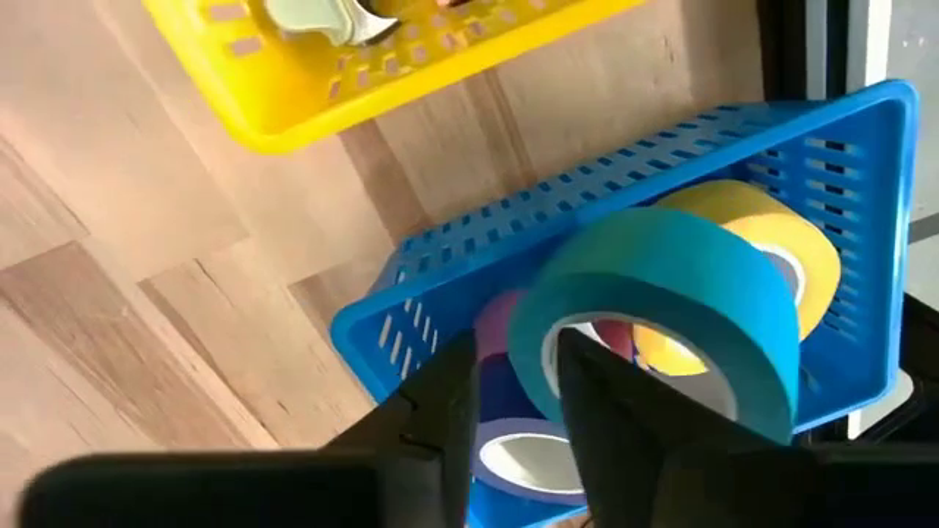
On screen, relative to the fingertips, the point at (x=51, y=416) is lower.
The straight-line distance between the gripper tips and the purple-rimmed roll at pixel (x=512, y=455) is 63 millimetres.
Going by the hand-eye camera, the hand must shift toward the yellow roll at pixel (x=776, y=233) up.
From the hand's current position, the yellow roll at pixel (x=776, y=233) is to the right.
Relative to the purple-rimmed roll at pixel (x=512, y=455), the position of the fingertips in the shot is higher.
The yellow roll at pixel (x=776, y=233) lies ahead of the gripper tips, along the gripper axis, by 26 millimetres.
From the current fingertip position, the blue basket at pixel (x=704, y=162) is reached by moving 44 millimetres right, 39 millimetres up and 19 millimetres forward.
